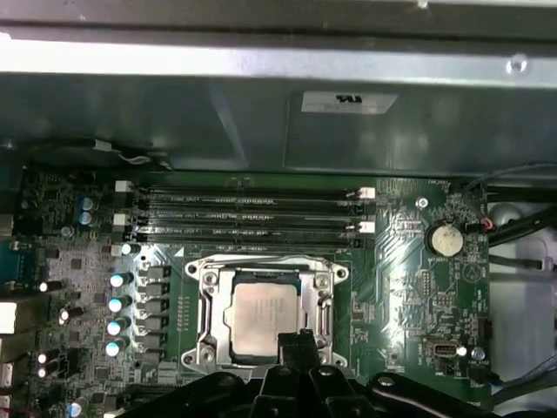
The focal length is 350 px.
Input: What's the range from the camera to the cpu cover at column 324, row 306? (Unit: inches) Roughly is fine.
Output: 8 inches
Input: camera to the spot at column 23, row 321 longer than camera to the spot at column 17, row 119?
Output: yes
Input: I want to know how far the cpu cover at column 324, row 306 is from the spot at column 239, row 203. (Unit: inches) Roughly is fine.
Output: 3 inches
